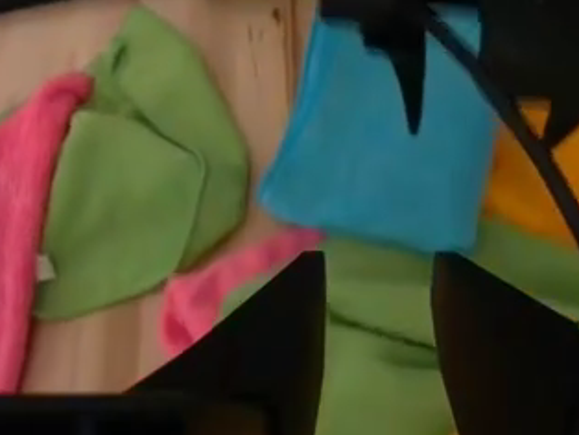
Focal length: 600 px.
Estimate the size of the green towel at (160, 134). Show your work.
Physical size ≈ 20.8 cm
Edge pixels: (128, 297), (181, 35)
Apparent size = √((181 − 128)² + (297 − 35)²) = 267 px
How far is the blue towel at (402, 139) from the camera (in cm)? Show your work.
Physical size ≈ 14.3 cm
Edge pixels: (292, 117), (490, 158)
Apparent size = √((490 − 292)² + (158 − 117)²) = 202 px
Distance = focal length × physical size ÷ apparent size = 600 × 14.3 ÷ 202 = 42.5 cm
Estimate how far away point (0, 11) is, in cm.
55.4
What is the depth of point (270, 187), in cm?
39.5
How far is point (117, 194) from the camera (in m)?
0.429
